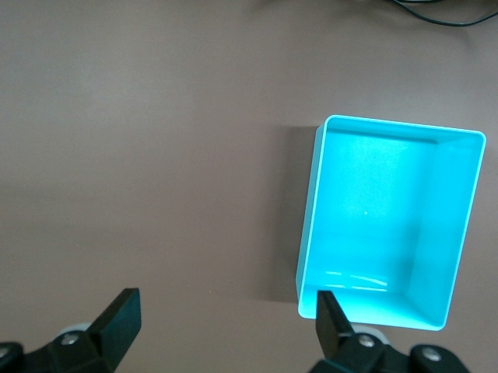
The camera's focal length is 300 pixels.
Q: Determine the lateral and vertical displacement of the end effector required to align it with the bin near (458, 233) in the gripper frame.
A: Right: 32.3 centimeters / down: 4.1 centimeters.
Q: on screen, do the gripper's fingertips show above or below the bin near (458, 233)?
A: Below.
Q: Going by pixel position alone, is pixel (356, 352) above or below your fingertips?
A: Below.
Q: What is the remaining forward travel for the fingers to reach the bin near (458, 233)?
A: 27.5 centimeters.
